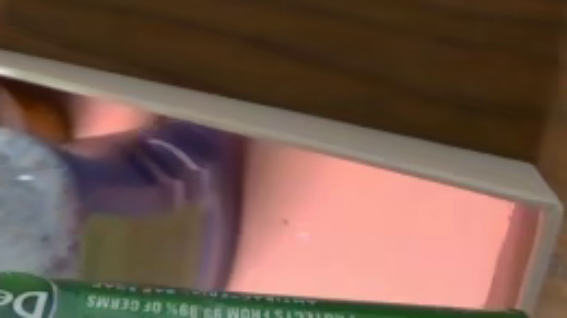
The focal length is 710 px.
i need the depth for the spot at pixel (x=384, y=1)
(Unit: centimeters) 21.6 centimeters
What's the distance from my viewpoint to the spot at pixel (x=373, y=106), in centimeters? 21.8 centimeters
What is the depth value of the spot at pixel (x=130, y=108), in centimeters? 23.3 centimeters
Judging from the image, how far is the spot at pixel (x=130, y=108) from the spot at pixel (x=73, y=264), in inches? 3.4 inches
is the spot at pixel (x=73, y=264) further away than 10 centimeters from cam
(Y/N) Y
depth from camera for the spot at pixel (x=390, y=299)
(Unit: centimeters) 21.8 centimeters
